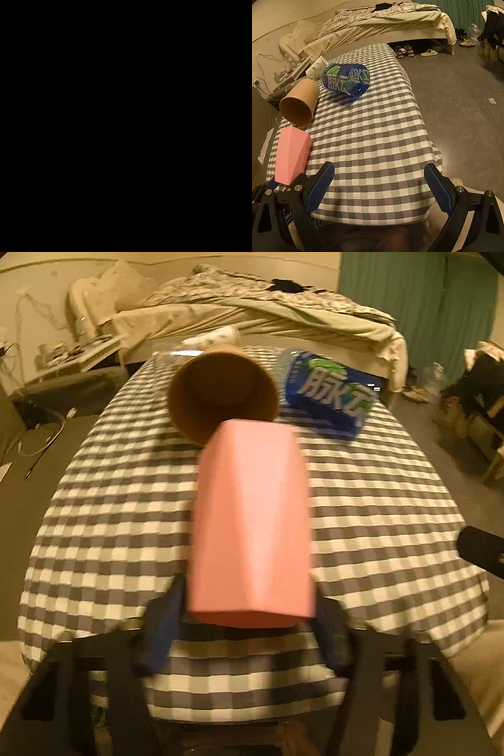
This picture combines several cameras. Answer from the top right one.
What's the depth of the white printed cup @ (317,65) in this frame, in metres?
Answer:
0.333 metres.
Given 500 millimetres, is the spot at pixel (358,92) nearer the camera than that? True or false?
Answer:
True
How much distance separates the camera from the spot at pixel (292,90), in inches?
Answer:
Around 8.3 inches.
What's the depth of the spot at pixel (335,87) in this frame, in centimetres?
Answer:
Maybe 22.6 centimetres.
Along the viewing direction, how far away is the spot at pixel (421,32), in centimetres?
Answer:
It's 99.2 centimetres away.
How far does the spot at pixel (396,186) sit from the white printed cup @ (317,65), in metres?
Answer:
My estimate is 0.416 metres.
